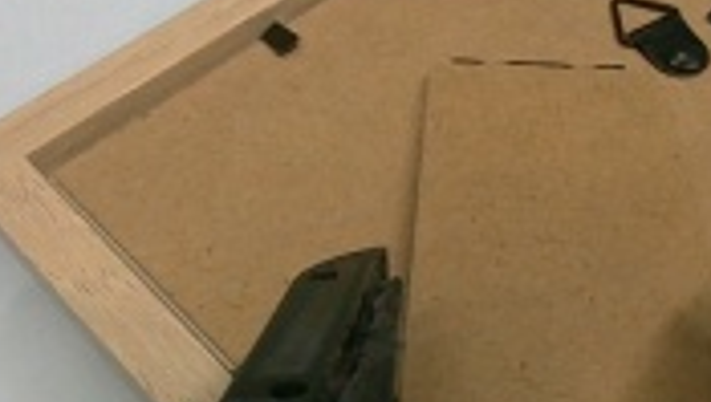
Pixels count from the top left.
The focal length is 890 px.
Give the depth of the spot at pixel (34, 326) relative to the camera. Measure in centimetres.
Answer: 15 centimetres
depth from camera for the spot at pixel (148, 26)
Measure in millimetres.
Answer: 194 millimetres
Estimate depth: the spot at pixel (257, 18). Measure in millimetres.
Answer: 149 millimetres
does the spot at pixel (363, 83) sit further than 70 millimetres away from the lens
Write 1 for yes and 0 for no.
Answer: 1
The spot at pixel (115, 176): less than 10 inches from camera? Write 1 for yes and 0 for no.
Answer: 1
